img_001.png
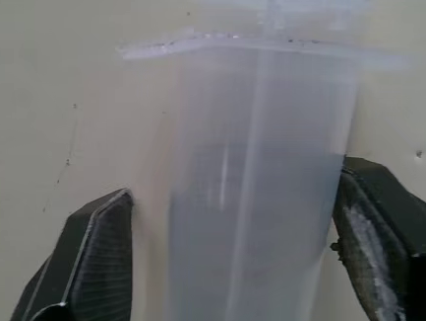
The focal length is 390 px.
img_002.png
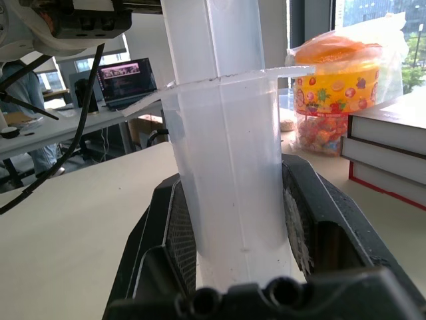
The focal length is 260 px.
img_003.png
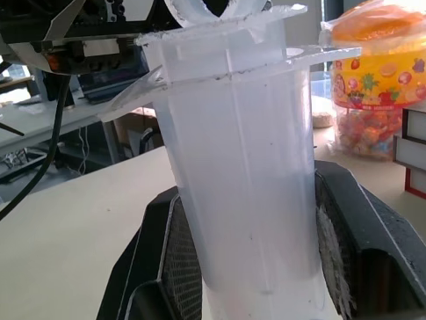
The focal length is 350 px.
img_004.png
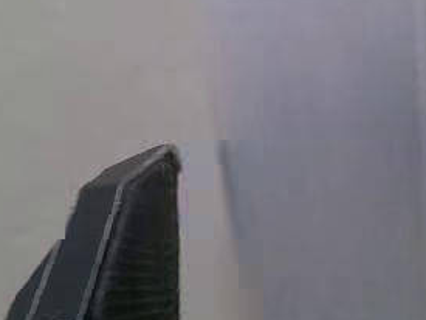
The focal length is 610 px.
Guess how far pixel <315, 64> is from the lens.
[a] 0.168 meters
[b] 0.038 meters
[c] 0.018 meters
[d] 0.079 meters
d
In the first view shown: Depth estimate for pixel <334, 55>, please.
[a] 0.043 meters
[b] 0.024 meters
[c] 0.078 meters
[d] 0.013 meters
c
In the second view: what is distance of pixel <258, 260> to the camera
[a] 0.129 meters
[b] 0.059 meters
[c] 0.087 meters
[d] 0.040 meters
c
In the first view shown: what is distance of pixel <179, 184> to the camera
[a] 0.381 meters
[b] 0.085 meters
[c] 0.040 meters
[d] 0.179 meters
b
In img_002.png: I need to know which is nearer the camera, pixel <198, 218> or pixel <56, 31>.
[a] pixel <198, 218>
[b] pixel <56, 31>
a
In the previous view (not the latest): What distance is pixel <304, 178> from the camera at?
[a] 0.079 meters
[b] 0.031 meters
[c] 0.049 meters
a
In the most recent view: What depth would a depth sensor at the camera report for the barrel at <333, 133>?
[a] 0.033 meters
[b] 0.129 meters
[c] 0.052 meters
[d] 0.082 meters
d
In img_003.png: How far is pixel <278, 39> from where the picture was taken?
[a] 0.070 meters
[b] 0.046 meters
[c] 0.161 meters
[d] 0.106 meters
a
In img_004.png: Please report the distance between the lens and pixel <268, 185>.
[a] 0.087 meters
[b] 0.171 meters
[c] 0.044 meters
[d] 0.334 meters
a
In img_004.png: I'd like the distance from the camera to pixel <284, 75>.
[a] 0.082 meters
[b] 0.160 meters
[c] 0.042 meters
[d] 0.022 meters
a
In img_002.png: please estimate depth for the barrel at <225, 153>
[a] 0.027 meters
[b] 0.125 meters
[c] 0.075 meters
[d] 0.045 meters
c
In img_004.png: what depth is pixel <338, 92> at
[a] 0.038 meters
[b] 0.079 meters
b
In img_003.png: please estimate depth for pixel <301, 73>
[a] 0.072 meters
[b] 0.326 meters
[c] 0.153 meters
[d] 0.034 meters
a
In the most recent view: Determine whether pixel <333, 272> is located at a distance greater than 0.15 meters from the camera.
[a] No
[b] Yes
a
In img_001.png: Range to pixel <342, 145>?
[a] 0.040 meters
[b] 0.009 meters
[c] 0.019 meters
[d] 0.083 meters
d
